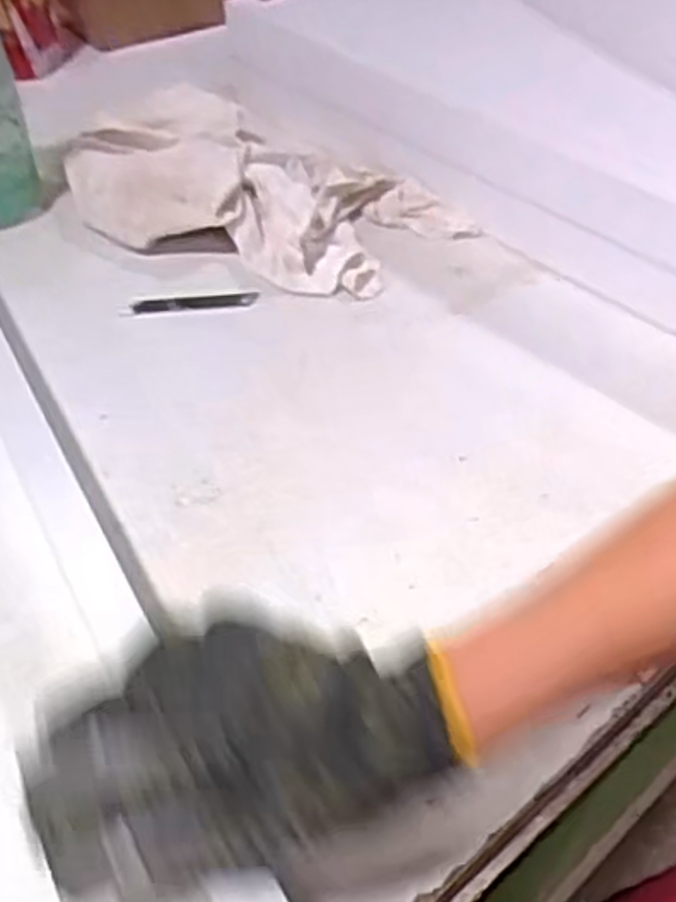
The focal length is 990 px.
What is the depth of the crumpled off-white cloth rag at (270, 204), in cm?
84.0
